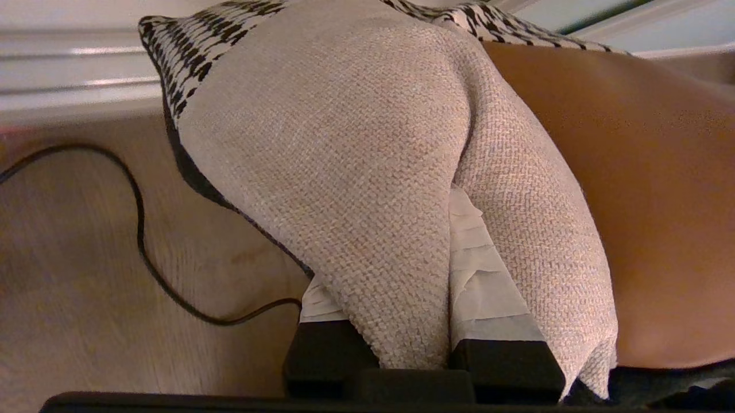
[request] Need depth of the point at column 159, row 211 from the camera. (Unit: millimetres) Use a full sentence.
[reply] In camera coordinates, the point at column 159, row 211 has a depth of 620 mm.
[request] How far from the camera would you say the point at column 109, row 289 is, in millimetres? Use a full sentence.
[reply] The z-distance from the camera to the point at column 109, row 289 is 581 mm.
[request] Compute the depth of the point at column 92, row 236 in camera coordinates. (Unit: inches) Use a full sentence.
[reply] In camera coordinates, the point at column 92, row 236 has a depth of 22.6 in.
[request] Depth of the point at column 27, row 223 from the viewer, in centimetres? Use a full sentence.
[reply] In this image, the depth of the point at column 27, row 223 is roughly 53.8 cm.
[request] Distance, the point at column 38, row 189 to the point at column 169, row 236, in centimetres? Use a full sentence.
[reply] Between the point at column 38, row 189 and the point at column 169, row 236, the distance is 18.4 cm.
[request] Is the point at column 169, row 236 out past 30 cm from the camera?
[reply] yes
